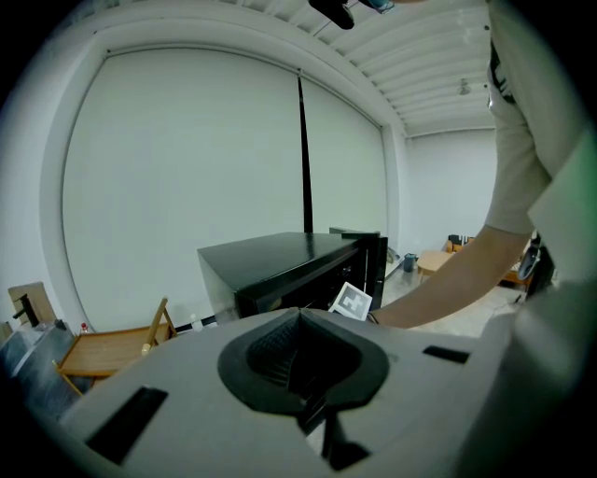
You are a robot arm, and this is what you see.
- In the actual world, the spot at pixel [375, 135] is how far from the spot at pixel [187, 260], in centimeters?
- Best guess: 283.6 centimeters.
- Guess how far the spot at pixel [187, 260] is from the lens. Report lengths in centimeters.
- It's roughly 72.3 centimeters from the lens.
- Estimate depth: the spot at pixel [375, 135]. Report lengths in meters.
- I'd estimate 1.799 meters.
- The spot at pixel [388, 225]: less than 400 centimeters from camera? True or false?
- True.
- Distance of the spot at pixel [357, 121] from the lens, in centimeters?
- The spot at pixel [357, 121] sits about 150.6 centimeters away.
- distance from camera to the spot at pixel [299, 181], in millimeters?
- About 1142 millimeters.
